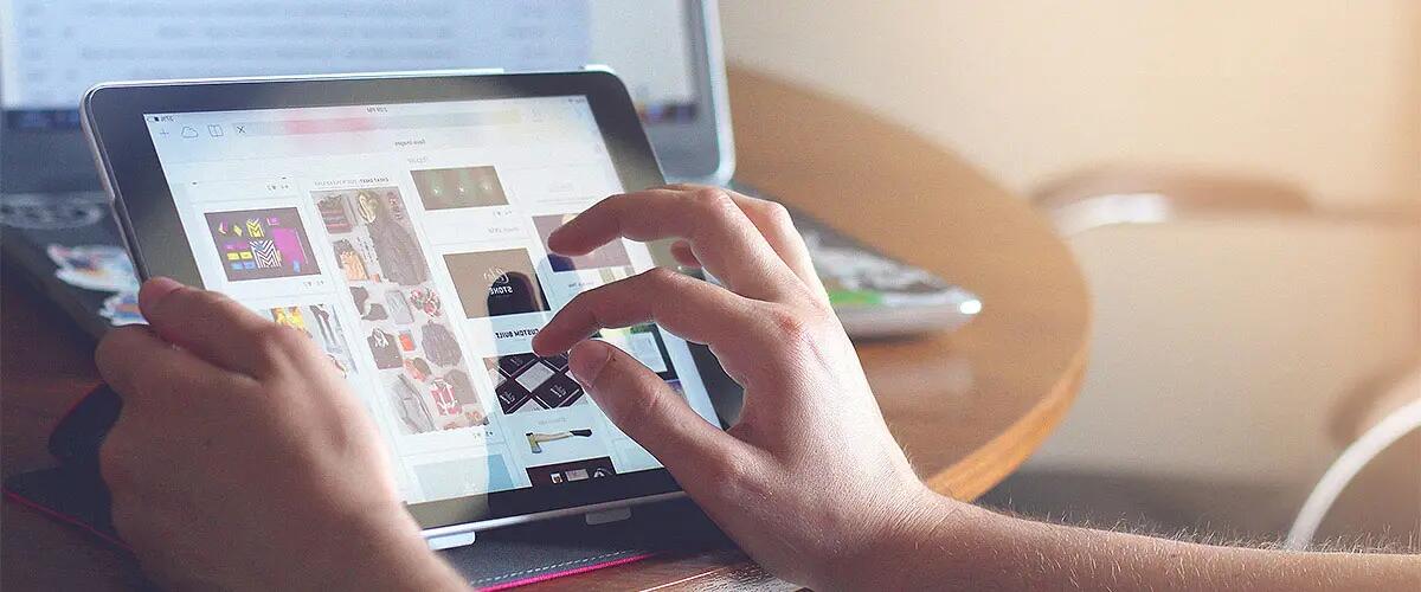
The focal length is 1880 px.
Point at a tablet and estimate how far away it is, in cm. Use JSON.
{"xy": [412, 258], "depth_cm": 60.3}
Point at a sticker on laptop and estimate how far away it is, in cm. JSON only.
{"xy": [94, 268], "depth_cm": 73.6}
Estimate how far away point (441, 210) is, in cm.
61.8
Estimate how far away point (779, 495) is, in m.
0.571
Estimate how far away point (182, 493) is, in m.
0.522
